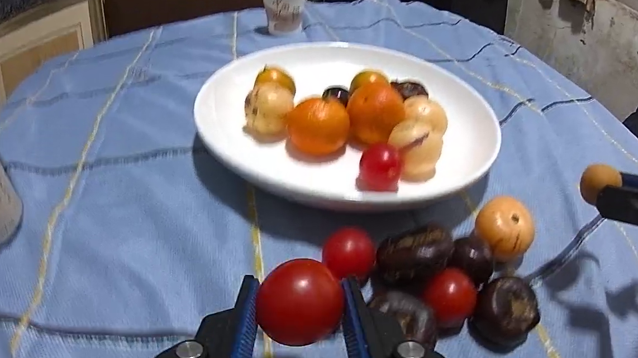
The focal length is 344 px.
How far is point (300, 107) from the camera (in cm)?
24.0
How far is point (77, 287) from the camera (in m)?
0.180
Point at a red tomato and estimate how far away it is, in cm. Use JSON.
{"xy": [300, 301], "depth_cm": 10.3}
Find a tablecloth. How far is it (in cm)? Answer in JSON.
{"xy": [109, 168], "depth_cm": 26.4}
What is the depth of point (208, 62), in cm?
42.3
